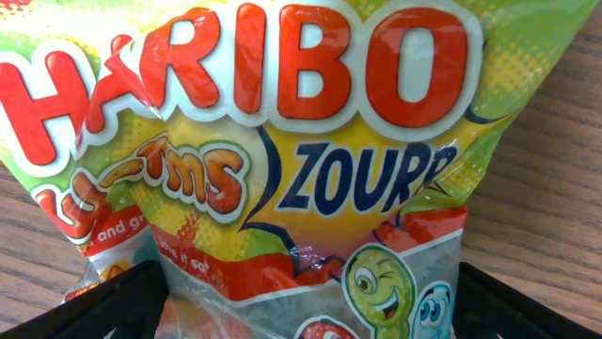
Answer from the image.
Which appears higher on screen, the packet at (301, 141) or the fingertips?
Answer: the packet at (301, 141)
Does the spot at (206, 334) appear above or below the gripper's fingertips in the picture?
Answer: below
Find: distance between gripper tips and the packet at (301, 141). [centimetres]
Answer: 5.0
